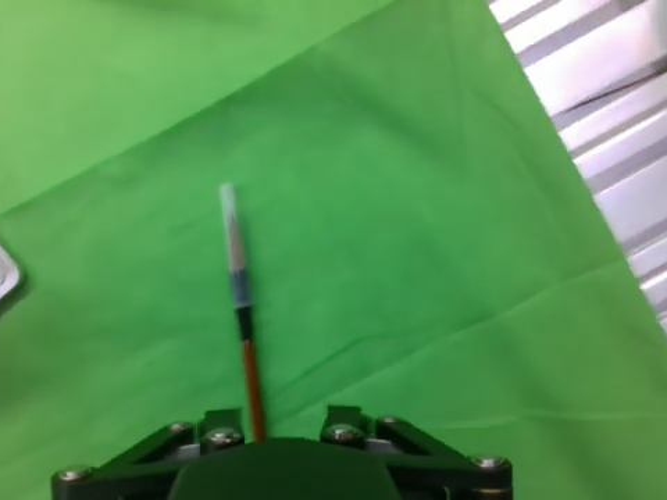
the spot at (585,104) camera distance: 35.6 centimeters
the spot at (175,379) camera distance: 35.6 centimeters
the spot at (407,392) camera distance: 36.1 centimeters
